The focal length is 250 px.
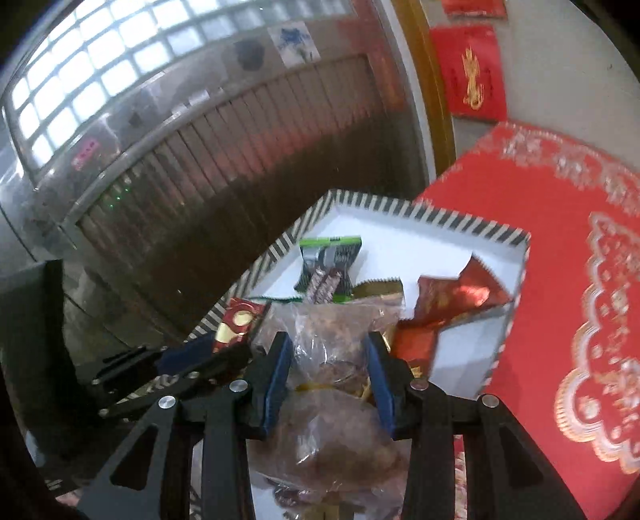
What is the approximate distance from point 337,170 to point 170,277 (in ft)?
1.199

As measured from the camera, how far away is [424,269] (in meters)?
0.212

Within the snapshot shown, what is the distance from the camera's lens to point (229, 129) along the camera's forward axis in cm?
30.1

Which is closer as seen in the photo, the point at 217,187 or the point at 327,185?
the point at 217,187

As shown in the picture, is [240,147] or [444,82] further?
[444,82]

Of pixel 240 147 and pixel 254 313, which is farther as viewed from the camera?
pixel 240 147

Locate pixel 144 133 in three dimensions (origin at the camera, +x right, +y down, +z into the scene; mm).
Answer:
(-243, -190, 221)

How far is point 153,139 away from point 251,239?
0.238 m

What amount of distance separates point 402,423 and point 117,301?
426 mm

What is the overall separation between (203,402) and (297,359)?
0.158 feet

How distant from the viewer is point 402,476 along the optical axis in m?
0.069

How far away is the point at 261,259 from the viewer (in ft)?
0.807

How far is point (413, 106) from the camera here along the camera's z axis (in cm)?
49.2

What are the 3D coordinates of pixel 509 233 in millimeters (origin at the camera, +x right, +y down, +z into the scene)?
(153, -35, 161)

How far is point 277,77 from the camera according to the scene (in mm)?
294

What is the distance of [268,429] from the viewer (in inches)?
2.61

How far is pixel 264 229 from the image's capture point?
418mm
